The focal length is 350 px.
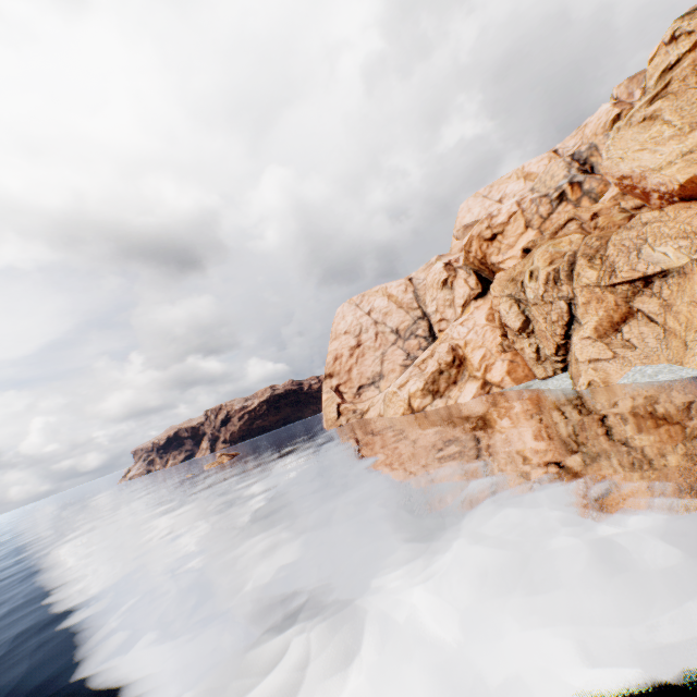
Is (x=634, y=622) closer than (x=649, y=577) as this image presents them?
Yes

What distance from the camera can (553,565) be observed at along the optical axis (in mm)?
11422

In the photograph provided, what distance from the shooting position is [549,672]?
8.10 metres

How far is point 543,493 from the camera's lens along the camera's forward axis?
52.7ft

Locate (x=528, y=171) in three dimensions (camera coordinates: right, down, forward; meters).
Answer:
(37.69, -37.01, 72.88)

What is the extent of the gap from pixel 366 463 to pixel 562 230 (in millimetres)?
38451

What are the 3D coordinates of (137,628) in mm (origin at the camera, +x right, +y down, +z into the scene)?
(-10403, 13843, 17203)

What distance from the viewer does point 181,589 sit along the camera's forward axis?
19.9 m

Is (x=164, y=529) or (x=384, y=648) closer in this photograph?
(x=384, y=648)

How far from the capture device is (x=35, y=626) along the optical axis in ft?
72.7

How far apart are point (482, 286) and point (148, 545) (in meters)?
56.7

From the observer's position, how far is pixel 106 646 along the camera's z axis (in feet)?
54.6

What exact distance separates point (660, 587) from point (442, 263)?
6218 centimetres

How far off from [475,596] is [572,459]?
10812mm

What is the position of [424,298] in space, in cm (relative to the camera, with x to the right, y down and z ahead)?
(1633, -1069, 7519)

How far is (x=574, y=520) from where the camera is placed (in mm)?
13398

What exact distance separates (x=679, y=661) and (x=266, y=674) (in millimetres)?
11068

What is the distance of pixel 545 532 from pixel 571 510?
1.76 m

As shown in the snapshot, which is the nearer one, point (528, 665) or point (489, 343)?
point (528, 665)

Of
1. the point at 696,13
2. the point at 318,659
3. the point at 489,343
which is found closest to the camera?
the point at 318,659

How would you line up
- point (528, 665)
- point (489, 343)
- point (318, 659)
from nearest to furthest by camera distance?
1. point (528, 665)
2. point (318, 659)
3. point (489, 343)

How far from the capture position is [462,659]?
923 cm

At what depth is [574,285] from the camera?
34.0 m
